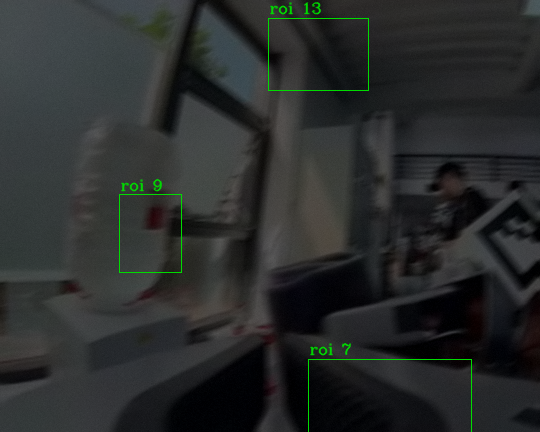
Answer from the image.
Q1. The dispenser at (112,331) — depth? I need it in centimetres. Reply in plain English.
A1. That's 51.2 cm.

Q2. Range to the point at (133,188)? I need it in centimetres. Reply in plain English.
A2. 57.4 cm or so.

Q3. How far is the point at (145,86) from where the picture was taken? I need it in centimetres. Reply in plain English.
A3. 120.3 cm from the camera.

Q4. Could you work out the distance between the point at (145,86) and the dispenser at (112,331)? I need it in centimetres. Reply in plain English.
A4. Just about 119.0 cm.

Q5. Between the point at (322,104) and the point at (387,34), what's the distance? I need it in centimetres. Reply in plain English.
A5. 85.1 cm or so.

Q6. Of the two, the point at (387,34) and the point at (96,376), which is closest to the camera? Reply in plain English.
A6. It's the point at (96,376).

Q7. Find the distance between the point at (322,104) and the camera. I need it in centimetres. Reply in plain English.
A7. I'd say 225.4 cm.

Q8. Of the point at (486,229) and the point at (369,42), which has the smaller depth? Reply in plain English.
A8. The point at (486,229) is nearer the lens.

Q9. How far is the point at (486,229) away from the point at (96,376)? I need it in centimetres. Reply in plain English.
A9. ~22.7 cm

